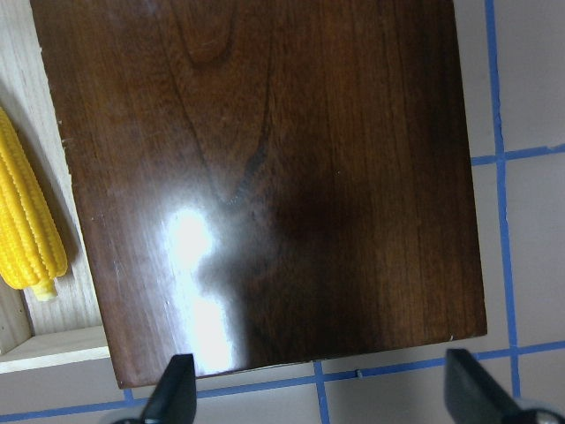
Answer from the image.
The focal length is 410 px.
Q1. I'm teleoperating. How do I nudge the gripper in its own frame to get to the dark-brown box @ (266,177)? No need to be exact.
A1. 3 cm to the left, 7 cm up and 12 cm forward

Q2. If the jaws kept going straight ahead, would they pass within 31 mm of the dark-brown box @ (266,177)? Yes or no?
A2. No

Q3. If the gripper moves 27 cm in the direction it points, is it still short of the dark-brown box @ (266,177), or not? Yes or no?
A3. No

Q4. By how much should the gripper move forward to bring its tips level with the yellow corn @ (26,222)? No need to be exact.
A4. Approx. 26 cm

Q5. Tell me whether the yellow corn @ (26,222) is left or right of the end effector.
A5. Left

